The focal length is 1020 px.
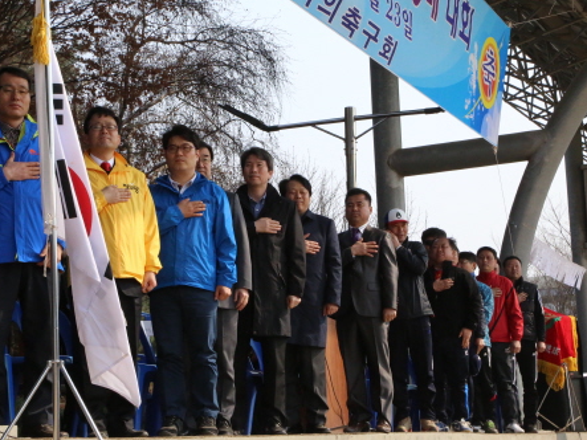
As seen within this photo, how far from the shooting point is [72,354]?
5.50 metres

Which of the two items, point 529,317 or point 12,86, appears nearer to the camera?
point 12,86

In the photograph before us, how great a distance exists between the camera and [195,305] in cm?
560

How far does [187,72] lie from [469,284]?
5.60m

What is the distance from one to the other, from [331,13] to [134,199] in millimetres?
2415

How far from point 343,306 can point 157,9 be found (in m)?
6.37

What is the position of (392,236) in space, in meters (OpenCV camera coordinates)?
(0.77, 0.13, 7.96)

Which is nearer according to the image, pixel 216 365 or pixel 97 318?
pixel 97 318

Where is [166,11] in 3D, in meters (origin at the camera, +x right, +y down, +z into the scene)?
(-1.58, -2.58, 12.67)

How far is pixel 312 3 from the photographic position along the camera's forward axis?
6.87 m

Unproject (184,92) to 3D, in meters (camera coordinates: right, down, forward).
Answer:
(-1.38, -1.62, 12.98)

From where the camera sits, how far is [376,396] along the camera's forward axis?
23.7ft

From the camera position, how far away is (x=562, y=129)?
586 inches

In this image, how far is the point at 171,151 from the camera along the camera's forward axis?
5954 millimetres

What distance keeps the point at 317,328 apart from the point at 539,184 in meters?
8.65

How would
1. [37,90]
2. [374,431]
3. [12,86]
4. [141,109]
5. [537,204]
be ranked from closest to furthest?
[37,90], [12,86], [374,431], [141,109], [537,204]

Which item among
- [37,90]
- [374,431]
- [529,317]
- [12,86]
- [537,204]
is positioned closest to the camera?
[37,90]

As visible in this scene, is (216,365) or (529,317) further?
(529,317)

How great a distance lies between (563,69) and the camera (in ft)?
67.6

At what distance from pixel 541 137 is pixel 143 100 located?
577 cm

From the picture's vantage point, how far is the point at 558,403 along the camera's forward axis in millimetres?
12009

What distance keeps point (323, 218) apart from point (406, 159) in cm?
654

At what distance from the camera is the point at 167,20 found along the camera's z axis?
12.7 metres
